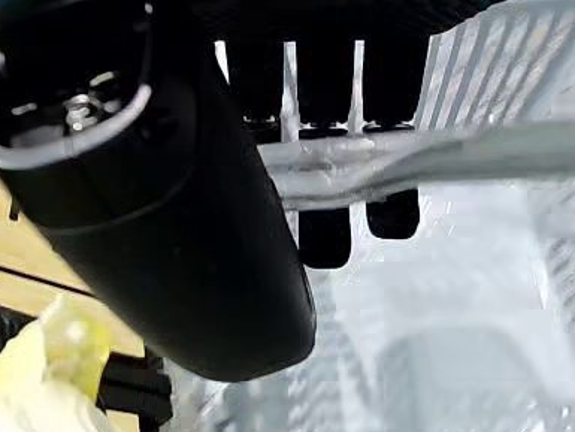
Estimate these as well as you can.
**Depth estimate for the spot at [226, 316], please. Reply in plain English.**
The camera is separated from the spot at [226, 316] by 2.9 inches.

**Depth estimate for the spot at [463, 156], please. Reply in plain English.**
The camera is separated from the spot at [463, 156] by 4.2 inches.

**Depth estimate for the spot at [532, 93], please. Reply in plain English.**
The camera is separated from the spot at [532, 93] by 12.3 inches.

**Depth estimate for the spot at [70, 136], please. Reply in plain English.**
The camera is separated from the spot at [70, 136] by 2.0 inches.

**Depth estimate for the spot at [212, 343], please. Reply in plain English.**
The camera is separated from the spot at [212, 343] by 3.1 inches.

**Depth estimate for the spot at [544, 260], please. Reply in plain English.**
The camera is separated from the spot at [544, 260] by 14.8 inches.

